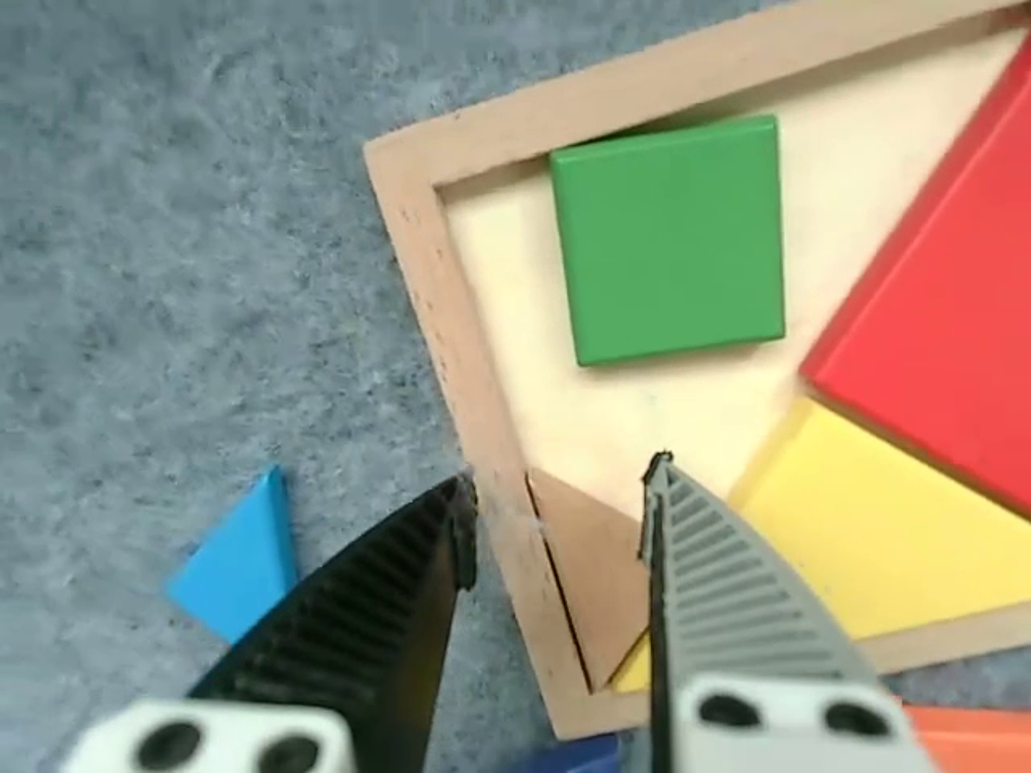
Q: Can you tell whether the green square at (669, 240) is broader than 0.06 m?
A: no
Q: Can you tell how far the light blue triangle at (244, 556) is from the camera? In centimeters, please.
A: 14.0 cm
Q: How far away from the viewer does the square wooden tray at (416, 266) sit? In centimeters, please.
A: 12.2 cm
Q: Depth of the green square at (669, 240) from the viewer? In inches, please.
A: 4.6 in
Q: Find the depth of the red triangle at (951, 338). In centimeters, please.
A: 12.1 cm
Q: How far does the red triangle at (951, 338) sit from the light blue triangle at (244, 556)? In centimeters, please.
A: 13.2 cm
